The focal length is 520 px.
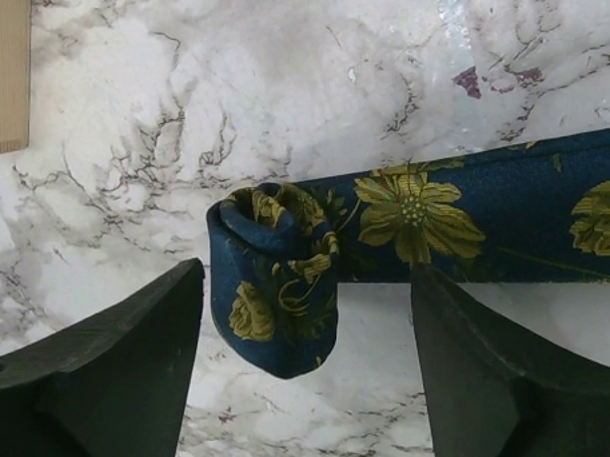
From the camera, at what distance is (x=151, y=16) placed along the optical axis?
0.694 ft

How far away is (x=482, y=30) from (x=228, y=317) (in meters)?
0.113

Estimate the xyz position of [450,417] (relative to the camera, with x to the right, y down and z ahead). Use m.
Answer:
(0.028, 0.037, 0.102)

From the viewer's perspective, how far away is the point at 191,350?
0.139m

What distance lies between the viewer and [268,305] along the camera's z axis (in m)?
0.146

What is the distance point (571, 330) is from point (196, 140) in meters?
0.156

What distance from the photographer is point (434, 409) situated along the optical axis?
0.118 meters

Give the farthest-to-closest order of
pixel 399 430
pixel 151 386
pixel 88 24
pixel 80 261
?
pixel 80 261 > pixel 88 24 > pixel 399 430 > pixel 151 386

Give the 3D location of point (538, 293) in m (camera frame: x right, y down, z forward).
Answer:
(0.072, 0.020, 0.158)

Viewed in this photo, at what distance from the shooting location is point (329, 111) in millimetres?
179

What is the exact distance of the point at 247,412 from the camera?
0.256 metres

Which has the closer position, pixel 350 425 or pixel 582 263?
pixel 582 263

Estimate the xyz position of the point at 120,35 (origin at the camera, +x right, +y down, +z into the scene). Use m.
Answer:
(-0.079, -0.083, 0.225)

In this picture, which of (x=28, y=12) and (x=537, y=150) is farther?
(x=28, y=12)

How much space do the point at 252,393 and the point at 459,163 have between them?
0.504ft

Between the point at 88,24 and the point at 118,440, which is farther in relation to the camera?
the point at 88,24

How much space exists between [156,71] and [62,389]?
17.2cm

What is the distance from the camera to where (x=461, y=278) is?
15.8cm

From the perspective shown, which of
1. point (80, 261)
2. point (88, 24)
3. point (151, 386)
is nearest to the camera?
point (151, 386)

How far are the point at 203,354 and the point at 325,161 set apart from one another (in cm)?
12.7

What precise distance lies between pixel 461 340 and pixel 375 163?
9.3 centimetres

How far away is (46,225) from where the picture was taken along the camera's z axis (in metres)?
0.307

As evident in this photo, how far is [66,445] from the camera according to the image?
0.075m
